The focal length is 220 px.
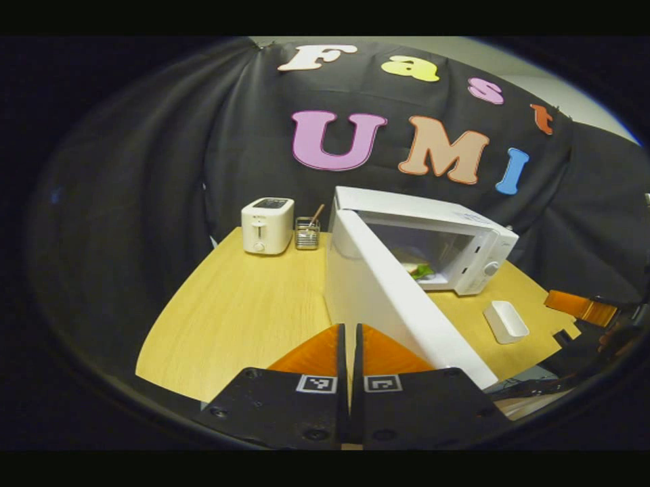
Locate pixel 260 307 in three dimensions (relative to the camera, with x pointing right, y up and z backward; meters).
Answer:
(-0.130, -0.141, -0.398)

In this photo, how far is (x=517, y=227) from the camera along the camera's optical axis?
74.1 cm

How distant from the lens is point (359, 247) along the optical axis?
0.22 metres

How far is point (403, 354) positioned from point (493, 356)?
1.284 feet

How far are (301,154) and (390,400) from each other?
73.5 cm

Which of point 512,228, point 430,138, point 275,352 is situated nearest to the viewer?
point 275,352

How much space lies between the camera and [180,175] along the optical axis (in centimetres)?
54.0

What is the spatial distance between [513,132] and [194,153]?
3.936 ft

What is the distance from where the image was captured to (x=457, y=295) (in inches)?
18.59

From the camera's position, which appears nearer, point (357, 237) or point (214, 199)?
point (357, 237)

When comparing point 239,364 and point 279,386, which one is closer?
point 279,386

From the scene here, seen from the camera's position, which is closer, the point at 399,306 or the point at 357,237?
the point at 399,306

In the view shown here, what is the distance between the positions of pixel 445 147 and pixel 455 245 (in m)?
0.45

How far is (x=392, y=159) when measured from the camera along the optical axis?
2.157 ft

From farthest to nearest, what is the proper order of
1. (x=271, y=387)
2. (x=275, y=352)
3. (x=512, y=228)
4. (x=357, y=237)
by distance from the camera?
(x=512, y=228)
(x=275, y=352)
(x=357, y=237)
(x=271, y=387)

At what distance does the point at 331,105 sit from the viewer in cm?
58.4

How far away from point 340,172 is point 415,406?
0.72m

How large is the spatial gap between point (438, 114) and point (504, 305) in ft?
2.42

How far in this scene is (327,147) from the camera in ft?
2.14

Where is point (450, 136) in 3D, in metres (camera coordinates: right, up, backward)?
(0.439, 0.447, -0.598)

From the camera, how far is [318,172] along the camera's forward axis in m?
0.69

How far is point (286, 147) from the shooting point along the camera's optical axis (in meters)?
0.65

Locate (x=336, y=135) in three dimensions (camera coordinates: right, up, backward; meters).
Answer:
(0.029, 0.404, -0.632)
